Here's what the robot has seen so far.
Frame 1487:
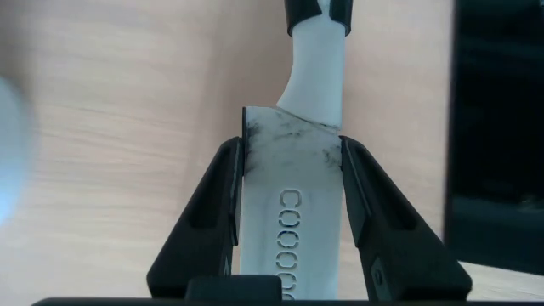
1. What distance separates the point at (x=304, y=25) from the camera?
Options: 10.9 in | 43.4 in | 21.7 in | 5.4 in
5.4 in
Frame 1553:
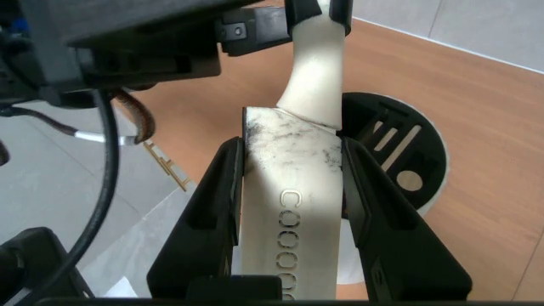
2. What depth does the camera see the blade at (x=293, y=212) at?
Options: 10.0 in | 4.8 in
4.8 in
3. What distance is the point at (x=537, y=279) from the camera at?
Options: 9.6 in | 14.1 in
14.1 in
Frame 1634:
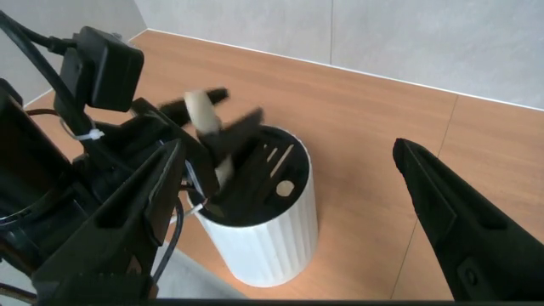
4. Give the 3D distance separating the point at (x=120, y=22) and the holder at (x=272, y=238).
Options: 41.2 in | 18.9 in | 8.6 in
41.2 in
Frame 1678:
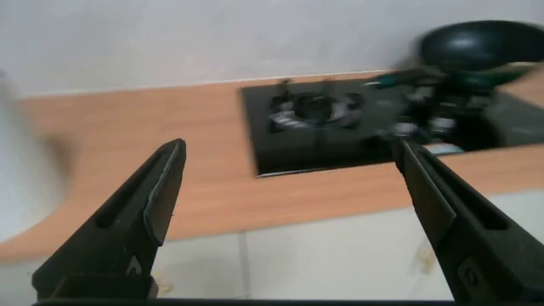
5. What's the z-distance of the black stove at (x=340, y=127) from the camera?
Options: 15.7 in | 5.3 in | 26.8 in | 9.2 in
26.8 in
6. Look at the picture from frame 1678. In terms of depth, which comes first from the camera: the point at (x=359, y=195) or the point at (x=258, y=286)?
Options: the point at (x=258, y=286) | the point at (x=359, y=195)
the point at (x=359, y=195)
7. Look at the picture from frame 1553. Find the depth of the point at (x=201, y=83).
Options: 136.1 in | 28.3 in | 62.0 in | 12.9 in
28.3 in
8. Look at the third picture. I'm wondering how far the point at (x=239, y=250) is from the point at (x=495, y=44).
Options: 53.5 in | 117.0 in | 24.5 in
24.5 in
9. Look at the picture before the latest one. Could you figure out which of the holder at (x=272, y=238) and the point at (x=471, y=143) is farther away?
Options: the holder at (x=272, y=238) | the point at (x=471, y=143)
the point at (x=471, y=143)
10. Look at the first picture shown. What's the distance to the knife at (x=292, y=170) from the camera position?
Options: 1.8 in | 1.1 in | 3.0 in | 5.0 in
5.0 in
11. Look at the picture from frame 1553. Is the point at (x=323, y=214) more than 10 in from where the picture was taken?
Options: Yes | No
No
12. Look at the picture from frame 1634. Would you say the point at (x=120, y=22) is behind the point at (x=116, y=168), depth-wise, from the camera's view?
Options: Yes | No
Yes
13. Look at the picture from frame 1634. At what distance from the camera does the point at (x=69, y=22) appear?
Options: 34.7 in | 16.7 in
34.7 in
